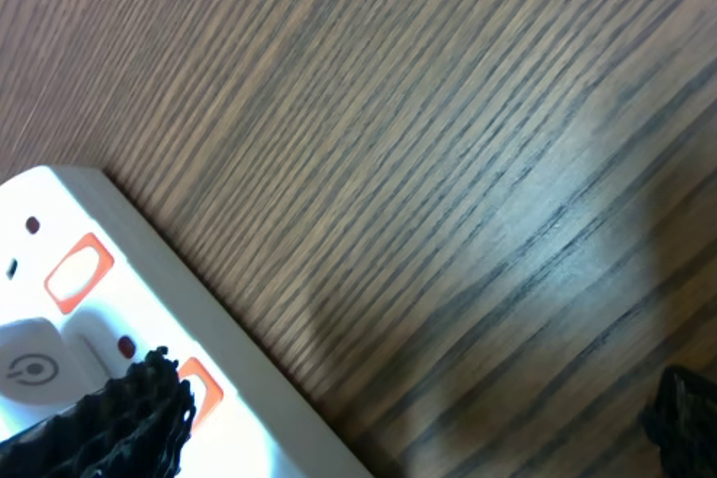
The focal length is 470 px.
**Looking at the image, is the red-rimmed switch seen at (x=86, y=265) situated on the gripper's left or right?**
For the red-rimmed switch seen at (x=86, y=265), it's left.

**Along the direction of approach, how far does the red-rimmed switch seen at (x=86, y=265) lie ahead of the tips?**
Roughly 4.8 centimeters.

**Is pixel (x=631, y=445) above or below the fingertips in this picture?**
Pixel (x=631, y=445) appears below the fingertips in the picture.

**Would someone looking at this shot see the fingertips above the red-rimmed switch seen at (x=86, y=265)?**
No.

